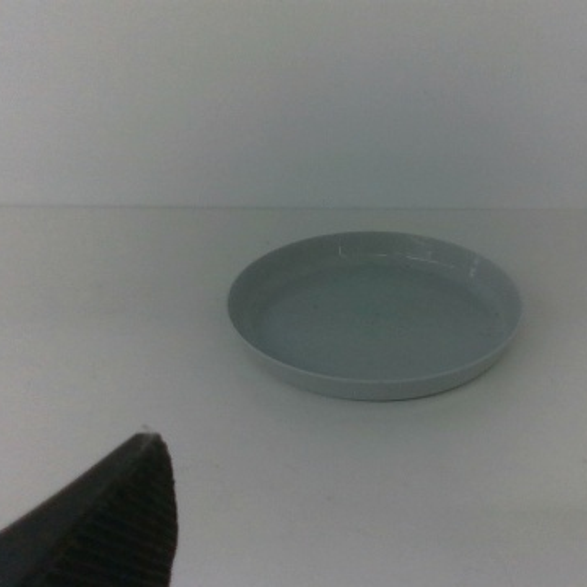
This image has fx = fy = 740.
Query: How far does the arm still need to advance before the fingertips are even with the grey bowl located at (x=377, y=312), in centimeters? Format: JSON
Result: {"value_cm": 35.0}
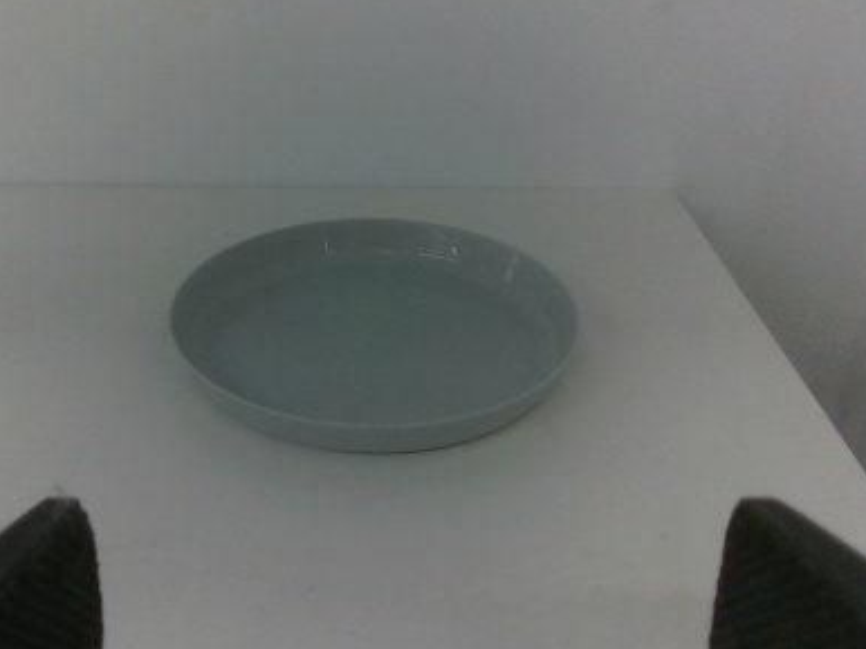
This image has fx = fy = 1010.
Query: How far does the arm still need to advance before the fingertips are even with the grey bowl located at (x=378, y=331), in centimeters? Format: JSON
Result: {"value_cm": 34.9}
